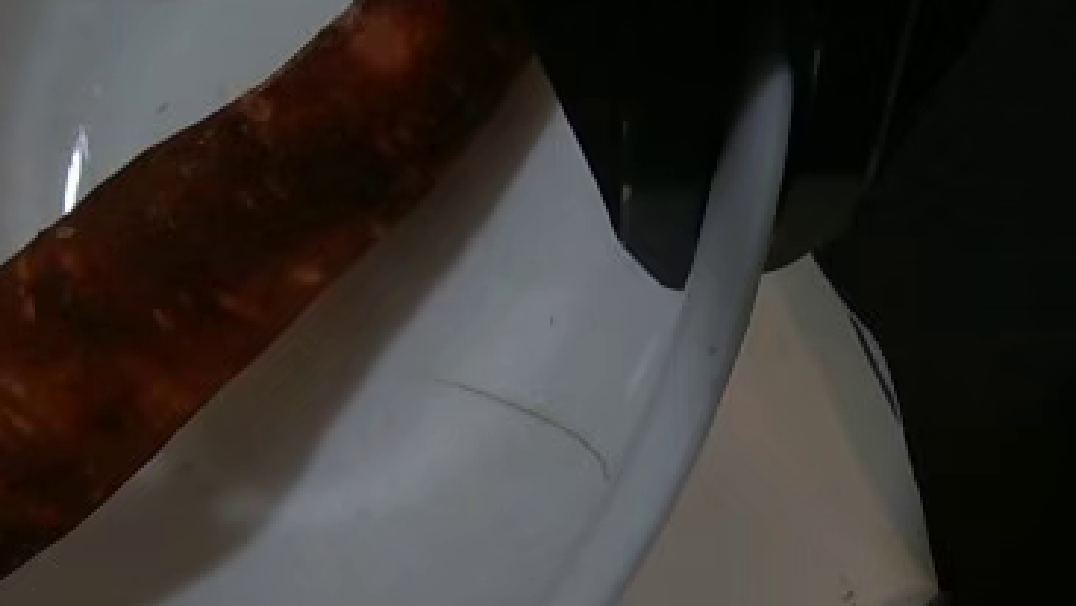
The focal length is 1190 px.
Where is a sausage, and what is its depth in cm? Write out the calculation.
Pixel: (39, 395)
Opposite edges: (100, 185), (254, 356)
Size in the image = √((254 - 100)² + (356 - 185)²) = 230 px
Real size ≈ 2.4 cm
Distance = focal length × real size / size in the image = 1190 × 2.4 / 230 = 12.4 cm
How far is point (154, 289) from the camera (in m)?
0.131
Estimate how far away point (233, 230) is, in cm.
13.0
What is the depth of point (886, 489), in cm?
59.2
